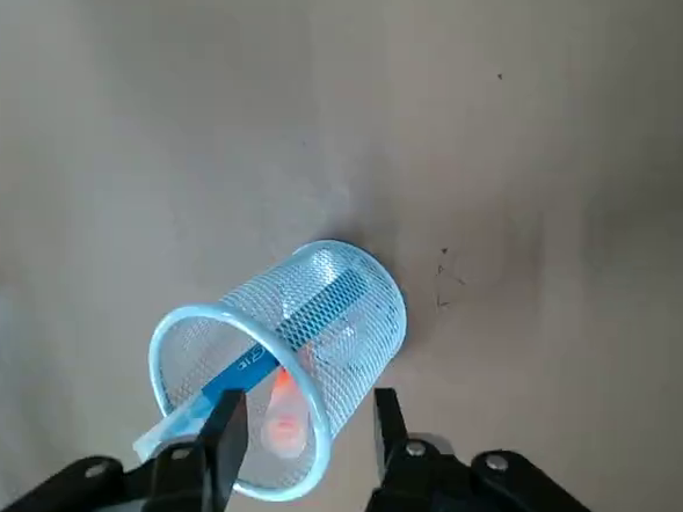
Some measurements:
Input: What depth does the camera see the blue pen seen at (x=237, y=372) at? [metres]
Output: 0.201 m
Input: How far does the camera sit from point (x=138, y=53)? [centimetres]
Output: 27.1 cm
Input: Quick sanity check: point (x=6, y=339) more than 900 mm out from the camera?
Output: no
